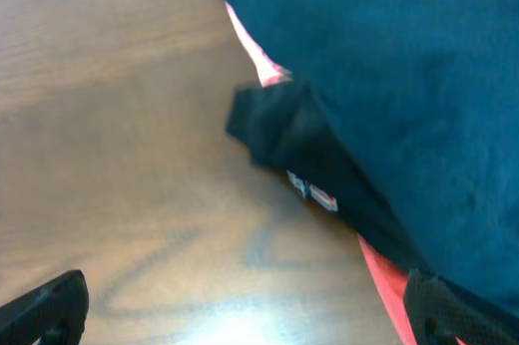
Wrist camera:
**Question:** Left or right of the gripper: the black cloth seen at 306,149?
**Answer:** Right.

**Question:** How far off is the black cloth seen at 306,149 from whoever took this picture?
**Answer:** Approximately 9.7in.

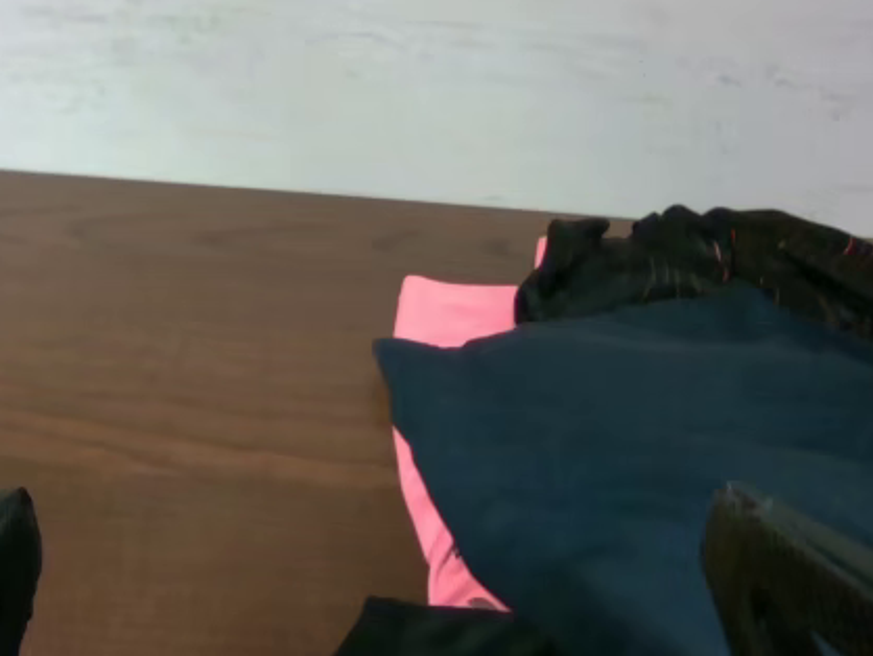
**Question:** Left or right of the gripper: the large blue cloth seen at 706,443?
**Answer:** Right.

**Question:** How far off is the pink cloth seen at 445,337 from whoever took this picture?
**Answer:** Approximately 16.6in.

